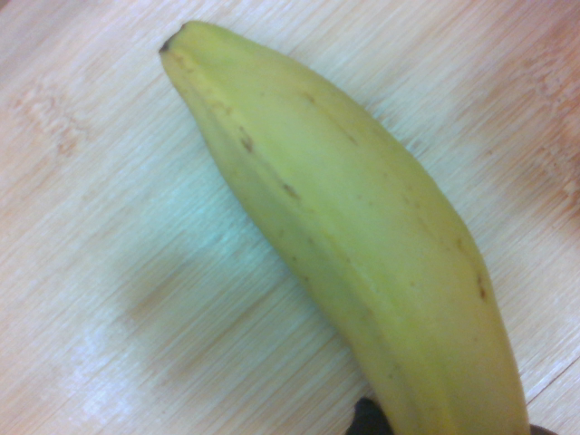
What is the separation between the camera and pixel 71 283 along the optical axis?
152 millimetres

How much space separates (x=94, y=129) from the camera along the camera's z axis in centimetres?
15.1

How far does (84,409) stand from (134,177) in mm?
65

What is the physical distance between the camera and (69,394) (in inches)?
6.00

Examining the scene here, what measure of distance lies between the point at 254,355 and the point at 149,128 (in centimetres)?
7.0

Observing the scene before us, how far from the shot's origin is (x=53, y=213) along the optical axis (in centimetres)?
15.1

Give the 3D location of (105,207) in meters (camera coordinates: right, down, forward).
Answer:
(-0.051, -0.003, 0.151)

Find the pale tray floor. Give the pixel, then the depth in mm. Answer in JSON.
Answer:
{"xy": [110, 227], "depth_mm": 152}

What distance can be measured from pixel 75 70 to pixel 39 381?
0.085 metres

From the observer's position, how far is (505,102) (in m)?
0.154

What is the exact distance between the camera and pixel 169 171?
15.2 centimetres

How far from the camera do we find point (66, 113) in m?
0.150

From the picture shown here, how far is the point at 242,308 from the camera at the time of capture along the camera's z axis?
15.4cm

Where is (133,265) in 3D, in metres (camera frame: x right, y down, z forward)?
(-0.043, 0.013, 0.152)

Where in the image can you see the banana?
(362,255)

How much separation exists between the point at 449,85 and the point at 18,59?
11.8 cm
